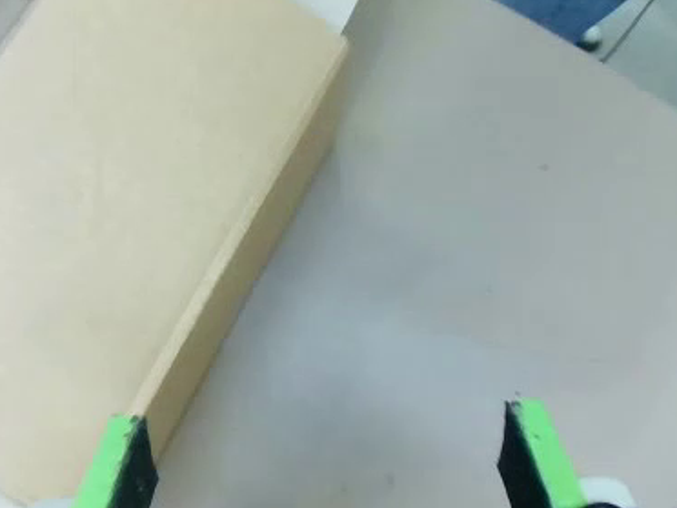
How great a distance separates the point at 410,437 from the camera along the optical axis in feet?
1.151

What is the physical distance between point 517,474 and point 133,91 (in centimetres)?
20.0

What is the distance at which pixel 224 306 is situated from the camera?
0.308 metres

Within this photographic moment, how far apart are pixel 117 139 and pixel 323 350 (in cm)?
16.8

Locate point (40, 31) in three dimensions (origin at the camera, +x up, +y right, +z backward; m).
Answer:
(0.088, -0.118, -0.234)

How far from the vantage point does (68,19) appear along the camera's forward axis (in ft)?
0.780

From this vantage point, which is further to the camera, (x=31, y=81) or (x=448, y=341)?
(x=448, y=341)

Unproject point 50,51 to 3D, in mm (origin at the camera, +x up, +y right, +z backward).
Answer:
(80, -114, -236)

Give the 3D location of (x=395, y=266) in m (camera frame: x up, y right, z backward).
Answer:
(-0.007, 0.032, -0.370)

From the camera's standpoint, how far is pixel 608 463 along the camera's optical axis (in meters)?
0.353

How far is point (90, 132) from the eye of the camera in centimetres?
24.1

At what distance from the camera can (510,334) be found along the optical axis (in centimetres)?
36.6

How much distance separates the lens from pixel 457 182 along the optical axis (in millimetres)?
383

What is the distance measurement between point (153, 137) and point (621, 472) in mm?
314

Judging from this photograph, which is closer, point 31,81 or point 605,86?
point 31,81

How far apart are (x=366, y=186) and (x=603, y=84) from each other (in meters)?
0.178

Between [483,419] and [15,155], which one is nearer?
[15,155]

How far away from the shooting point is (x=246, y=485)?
0.340m

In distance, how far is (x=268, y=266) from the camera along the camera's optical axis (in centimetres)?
36.6

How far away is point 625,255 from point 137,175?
0.949 feet

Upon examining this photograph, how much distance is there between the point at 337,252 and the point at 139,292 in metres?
0.147
